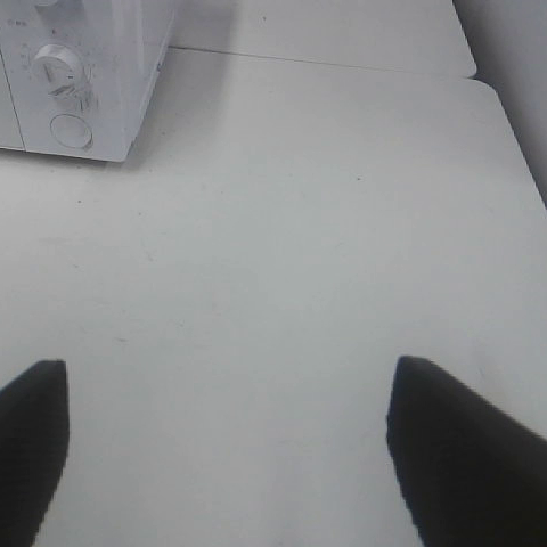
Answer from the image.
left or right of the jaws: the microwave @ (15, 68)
Should be left.
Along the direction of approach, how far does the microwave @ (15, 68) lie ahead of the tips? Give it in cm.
38.7 centimetres from the fingertips.
